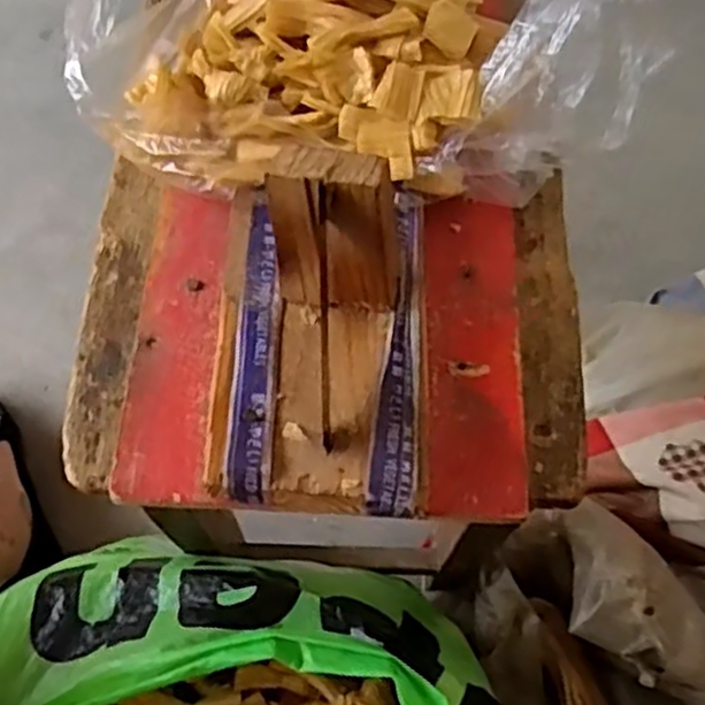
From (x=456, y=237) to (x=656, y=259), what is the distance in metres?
0.59

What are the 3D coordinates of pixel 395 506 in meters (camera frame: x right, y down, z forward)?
(0.016, 0.058, 0.314)

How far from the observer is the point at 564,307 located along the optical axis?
1.255 feet

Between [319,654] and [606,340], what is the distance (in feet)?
1.22

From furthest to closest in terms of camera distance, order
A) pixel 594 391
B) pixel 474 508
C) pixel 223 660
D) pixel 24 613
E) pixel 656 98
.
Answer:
pixel 656 98 > pixel 594 391 > pixel 24 613 > pixel 223 660 > pixel 474 508

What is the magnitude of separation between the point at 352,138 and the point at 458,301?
0.09m

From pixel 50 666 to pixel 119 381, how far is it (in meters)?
0.22

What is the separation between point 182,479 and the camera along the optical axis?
33.4cm

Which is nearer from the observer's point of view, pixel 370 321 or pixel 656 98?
pixel 370 321

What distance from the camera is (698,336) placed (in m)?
0.64

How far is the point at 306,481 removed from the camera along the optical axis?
31.6cm

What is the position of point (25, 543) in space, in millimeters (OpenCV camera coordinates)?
(-276, 160, 691)

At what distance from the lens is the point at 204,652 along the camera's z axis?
0.44 metres

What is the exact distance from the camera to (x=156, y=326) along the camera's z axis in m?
0.36

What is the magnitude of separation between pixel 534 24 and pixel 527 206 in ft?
0.29

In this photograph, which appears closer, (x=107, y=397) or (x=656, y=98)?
(x=107, y=397)

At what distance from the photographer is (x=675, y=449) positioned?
60.4 centimetres

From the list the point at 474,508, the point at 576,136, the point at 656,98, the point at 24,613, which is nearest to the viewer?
the point at 474,508

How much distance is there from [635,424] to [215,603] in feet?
1.10

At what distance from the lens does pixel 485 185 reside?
0.37 metres

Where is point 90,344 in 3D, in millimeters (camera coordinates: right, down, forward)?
(-120, -4, 369)

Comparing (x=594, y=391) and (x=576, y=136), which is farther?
(x=576, y=136)

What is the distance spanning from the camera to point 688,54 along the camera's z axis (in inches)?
42.86
